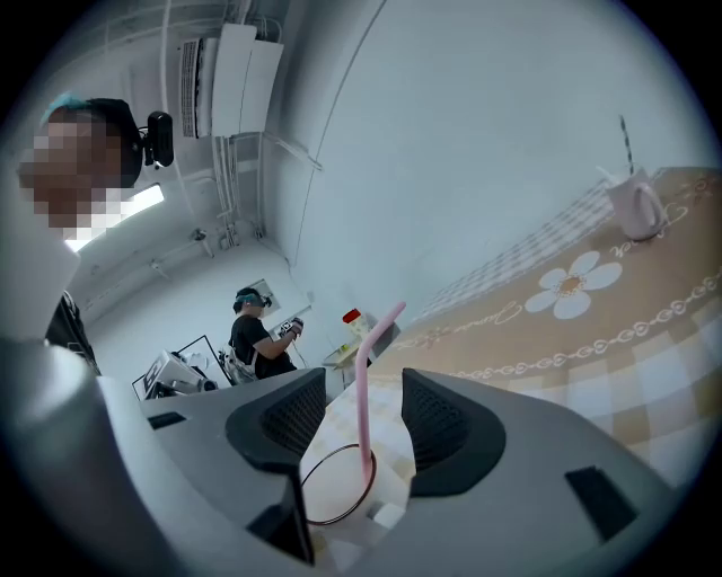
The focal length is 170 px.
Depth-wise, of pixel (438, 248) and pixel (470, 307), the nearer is pixel (470, 307).
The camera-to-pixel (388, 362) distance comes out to 48.7 centimetres.
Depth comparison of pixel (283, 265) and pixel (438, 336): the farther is pixel (283, 265).
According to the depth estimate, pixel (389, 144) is 69.7 centimetres from the camera.
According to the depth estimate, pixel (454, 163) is 56.4 centimetres from the camera.
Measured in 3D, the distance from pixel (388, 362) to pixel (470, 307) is 28.9 centimetres.
